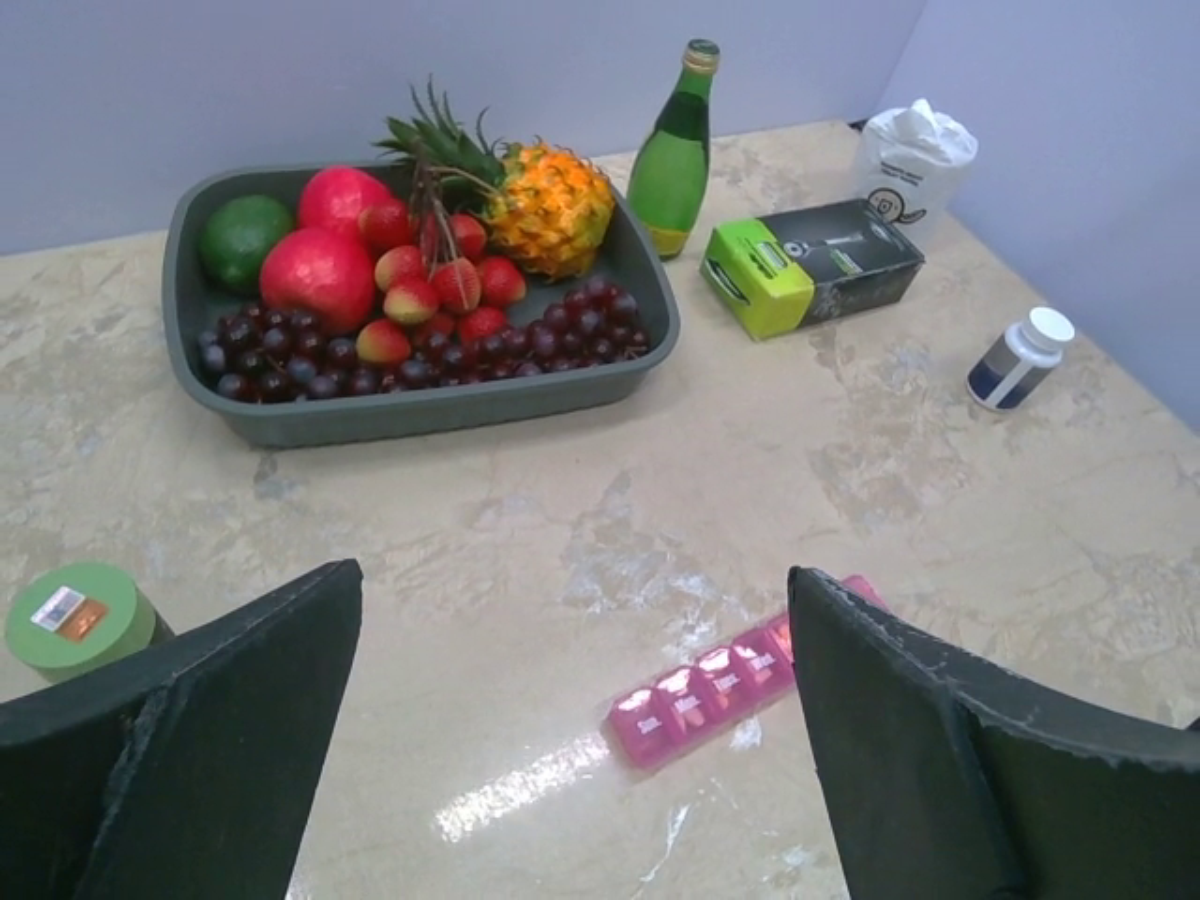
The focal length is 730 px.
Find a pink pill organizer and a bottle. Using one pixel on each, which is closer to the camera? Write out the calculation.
Pink pill organizer: pixel (660, 720), depth ≈ 41.5 cm
Bottle: pixel (668, 179), depth ≈ 62.2 cm
Comparison: 41.5 < 62.2
Closer to the camera: pink pill organizer
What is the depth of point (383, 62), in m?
0.588
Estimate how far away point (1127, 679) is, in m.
0.511
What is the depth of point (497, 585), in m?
0.470
